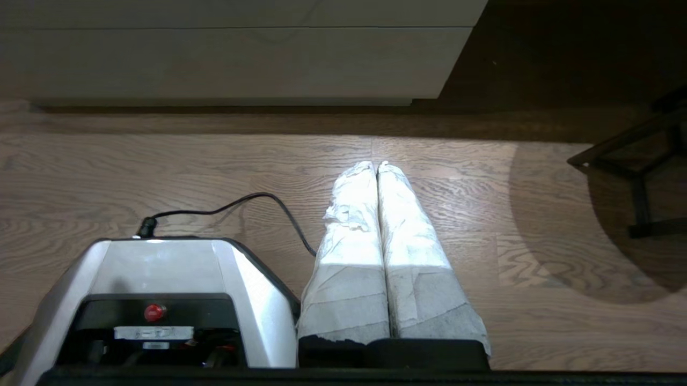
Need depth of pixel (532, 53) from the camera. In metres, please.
Approx. 0.917 m.
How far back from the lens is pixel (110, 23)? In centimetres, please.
Approx. 55.9 cm.
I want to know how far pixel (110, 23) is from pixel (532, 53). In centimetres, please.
Approx. 95.9 cm.
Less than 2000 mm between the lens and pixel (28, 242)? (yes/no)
Yes.
